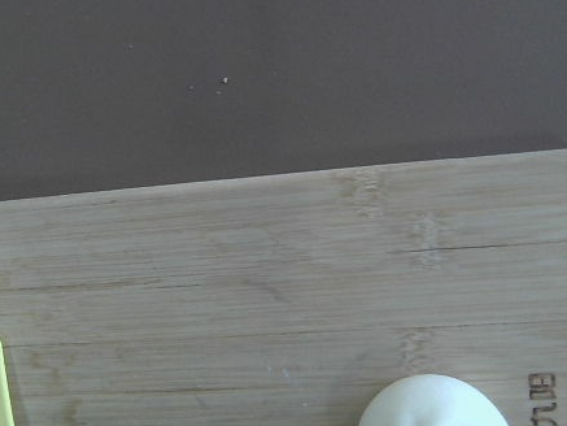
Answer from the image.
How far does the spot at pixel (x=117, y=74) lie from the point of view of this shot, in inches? Roughly 10.4 in
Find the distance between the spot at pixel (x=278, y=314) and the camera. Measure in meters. Roughly 0.248 m
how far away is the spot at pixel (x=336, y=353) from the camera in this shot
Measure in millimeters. Roughly 247 mm
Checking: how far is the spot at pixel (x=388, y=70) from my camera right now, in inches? Roughly 9.8 in
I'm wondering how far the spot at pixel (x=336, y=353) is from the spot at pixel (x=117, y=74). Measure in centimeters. Roughly 15.2 cm
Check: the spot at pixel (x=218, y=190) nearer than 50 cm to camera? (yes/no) Yes
